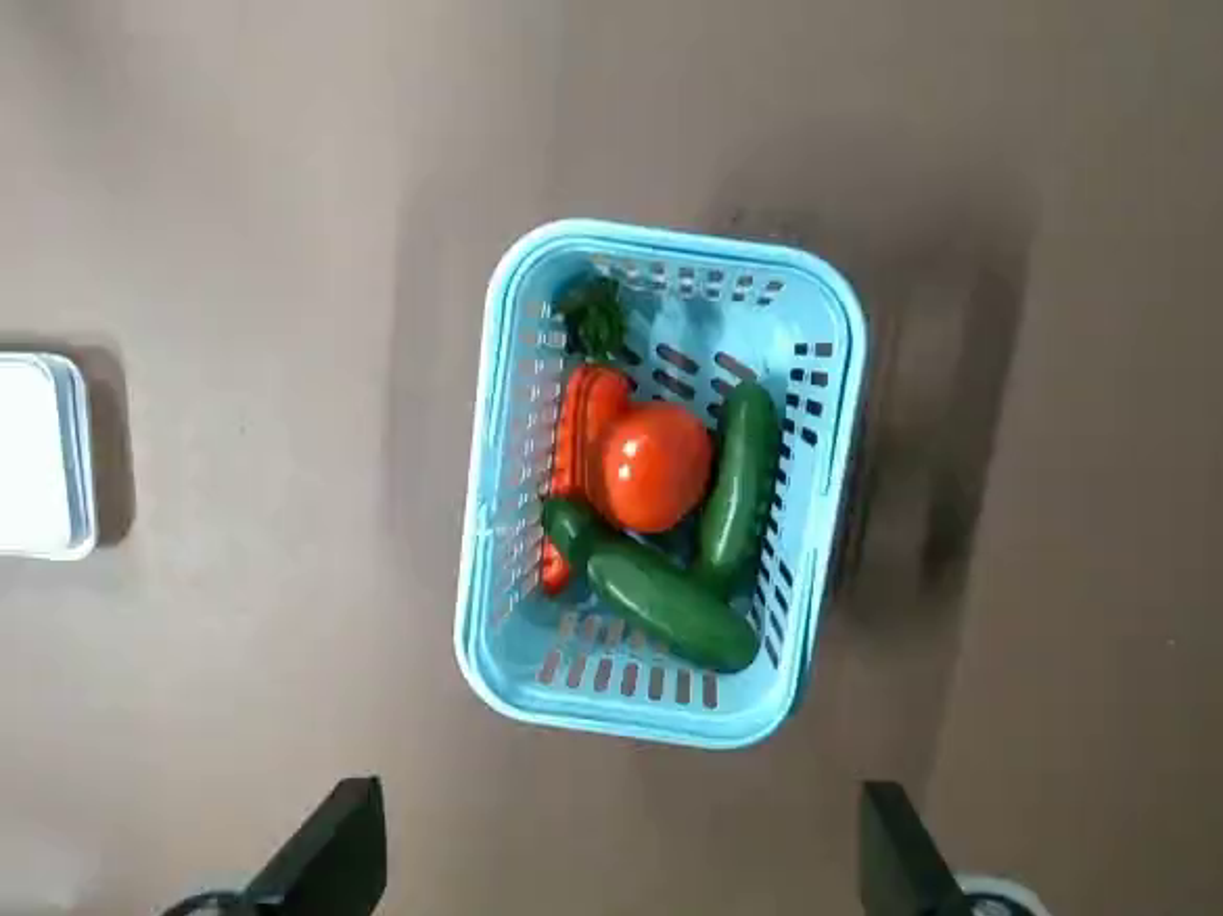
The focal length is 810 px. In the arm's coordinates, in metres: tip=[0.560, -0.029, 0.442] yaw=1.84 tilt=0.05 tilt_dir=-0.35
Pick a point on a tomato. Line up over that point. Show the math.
Tomato: pixel (655, 465)
Where the gripper would land: (678, 498)
Offset right in the image ≈ -0.014 m
Offset up in the image ≈ 0.021 m
Image right, in the arm's axes = (cos(yaw), sin(yaw)) = (cos(1.84), sin(1.84)) = (-0.266, 0.964)
Image up, in the arm's axes = (-sin(yaw), cos(yaw)) = (-0.964, -0.266)
Move = offset right · image right + offset up · image up = -0.014 · (-0.266, 0.964) + 0.021 · (-0.964, -0.266) = (-0.017, -0.019) m
Goal = tip + move = (0.560, -0.029) + (-0.017, -0.019) = (0.543, -0.048) m
Length of the move = √((-0.017)² + (-0.019)²) = 0.025 m
Lined up before moving (within 0.02 m)? 0.025 ≥ 0.02, so no
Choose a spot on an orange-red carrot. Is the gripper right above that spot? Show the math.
Orange-red carrot: pixel (578, 442)
Where the gripper would land: (678, 498)
Offset right in the image ≈ -0.067 m
Offset up in the image ≈ 0.034 m
Image right, in the arm's axes = (cos(yaw), sin(yaw)) = (cos(1.84), sin(1.84)) = (-0.266, 0.964)
Image up, in the arm's axes = (-sin(yaw), cos(yaw)) = (-0.964, -0.266)
Move = offset right · image right + offset up · image up = -0.067 · (-0.266, 0.964) + 0.034 · (-0.964, -0.266) = (-0.015, -0.074) m
Goal = tip + move = (0.560, -0.029) + (-0.015, -0.074) = (0.545, -0.103) m
Length of the move = √((-0.015)² + (-0.074)²) = 0.076 m
Lined up (within 0.02 m)? 0.076 ≥ 0.02, so no
